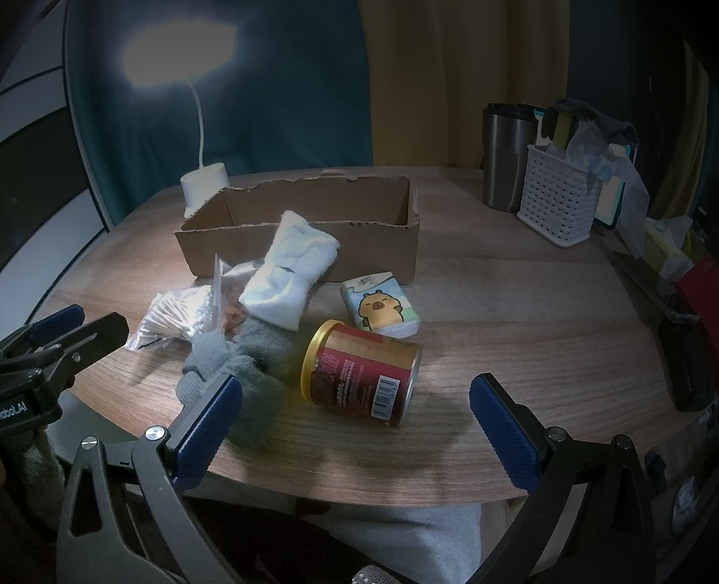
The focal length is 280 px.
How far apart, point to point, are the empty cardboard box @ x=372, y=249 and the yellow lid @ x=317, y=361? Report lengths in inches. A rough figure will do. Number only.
5
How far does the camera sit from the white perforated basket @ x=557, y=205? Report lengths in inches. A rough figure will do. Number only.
11
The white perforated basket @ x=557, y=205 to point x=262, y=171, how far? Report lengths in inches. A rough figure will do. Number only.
24
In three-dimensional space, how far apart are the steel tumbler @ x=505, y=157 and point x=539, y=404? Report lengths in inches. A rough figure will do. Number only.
13
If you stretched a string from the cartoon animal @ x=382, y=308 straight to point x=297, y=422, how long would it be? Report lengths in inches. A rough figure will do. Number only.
4
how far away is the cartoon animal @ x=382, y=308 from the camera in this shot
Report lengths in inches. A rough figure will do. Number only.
8
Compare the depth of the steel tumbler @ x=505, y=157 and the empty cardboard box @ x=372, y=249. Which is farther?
steel tumbler
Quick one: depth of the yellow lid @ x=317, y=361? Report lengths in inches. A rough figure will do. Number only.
6
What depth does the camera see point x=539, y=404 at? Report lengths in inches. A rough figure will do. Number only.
6
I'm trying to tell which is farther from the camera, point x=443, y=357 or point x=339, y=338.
point x=443, y=357
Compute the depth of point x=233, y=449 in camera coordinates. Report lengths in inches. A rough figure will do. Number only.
6
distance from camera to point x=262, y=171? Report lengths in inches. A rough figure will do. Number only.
23
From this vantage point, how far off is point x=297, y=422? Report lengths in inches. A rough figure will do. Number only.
7
